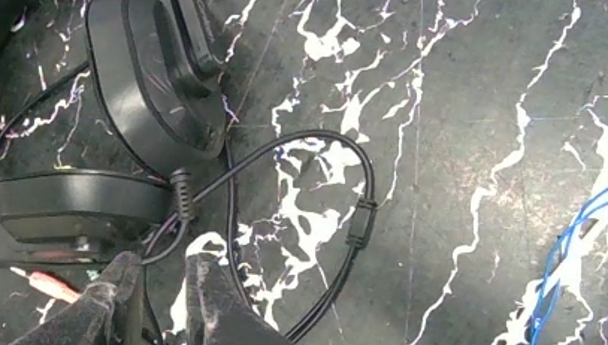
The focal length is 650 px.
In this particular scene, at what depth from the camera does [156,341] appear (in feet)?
0.998

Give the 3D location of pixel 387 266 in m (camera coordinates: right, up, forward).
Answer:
(0.034, -0.040, 0.282)

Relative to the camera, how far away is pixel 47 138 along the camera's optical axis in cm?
33.8

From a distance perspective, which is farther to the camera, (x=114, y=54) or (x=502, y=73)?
(x=502, y=73)

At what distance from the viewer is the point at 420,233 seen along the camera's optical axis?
280mm

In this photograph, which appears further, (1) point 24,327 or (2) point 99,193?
(1) point 24,327

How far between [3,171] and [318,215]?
0.600 ft

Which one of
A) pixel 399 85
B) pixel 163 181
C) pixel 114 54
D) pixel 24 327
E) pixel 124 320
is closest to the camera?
pixel 124 320

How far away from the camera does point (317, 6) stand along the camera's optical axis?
305mm

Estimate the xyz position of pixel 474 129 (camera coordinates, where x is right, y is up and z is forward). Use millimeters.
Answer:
(68, 17, 280)

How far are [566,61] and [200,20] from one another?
0.146 meters

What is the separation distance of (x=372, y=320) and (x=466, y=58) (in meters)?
0.116

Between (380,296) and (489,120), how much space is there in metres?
0.085

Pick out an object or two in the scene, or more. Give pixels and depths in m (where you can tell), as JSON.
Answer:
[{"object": "blue wire", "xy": [563, 244]}, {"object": "red-tipped plug", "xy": [50, 280], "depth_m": 0.319}]

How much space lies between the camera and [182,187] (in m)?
0.264

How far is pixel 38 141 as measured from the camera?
1.114 feet

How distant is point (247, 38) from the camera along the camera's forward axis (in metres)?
0.313

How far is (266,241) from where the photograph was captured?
297mm
